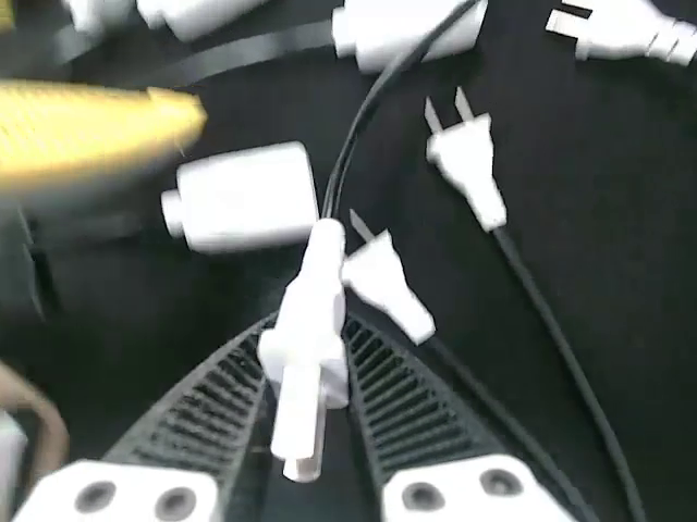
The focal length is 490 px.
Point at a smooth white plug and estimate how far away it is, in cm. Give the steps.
Location: (461, 149)
Opposite edges: (437, 165), (492, 156)
Apparent span = sqrt((492 - 437)^2 + (165 - 156)^2) = 56 px
True span ≈ 2.0 cm
Depth = focal length * true span / apparent span = 490 * 2.0 / 56 = 17.5 cm
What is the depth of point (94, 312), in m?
0.20
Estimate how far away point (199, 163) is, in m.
0.20
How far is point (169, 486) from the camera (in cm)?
7.4
